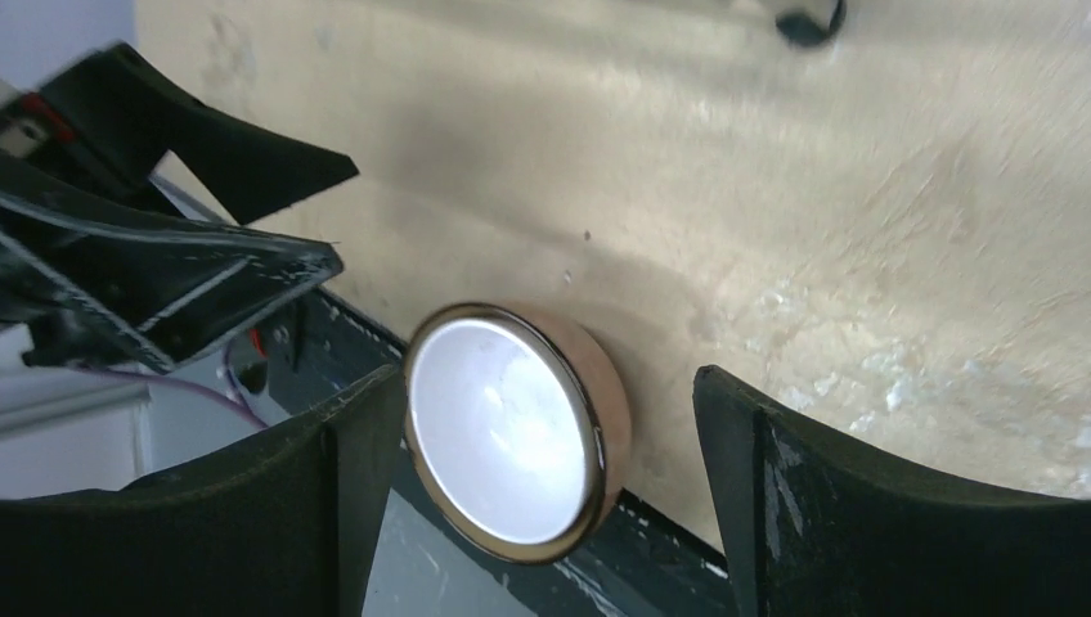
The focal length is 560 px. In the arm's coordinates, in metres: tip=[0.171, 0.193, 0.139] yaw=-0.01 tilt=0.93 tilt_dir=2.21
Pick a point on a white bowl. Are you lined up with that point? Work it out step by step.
White bowl: at (498, 414)
Spot straight below the gripper: (733, 305)
Offset right in the picture: about -0.110 m
Offset up in the picture: about -0.067 m
Picture right, in the arm's axes = (cos(yaw), sin(yaw)) = (cos(-0.01), sin(-0.01)) = (1.000, -0.010)
Picture up, in the arm's axes = (-sin(yaw), cos(yaw)) = (0.010, 1.000)
Move = offset right * picture right + offset up * picture up = -0.110 * (1.000, -0.010) + (-0.067) * (0.010, 1.000) = (-0.111, -0.066) m
Goal = tip + move = (0.171, 0.193) + (-0.111, -0.066) = (0.060, 0.127) m
Distance to move = sqrt((-0.111)^2 + (-0.066)^2) = 0.129 m
Lined up (within 0.02 m)? 0.129 >= 0.02, so no
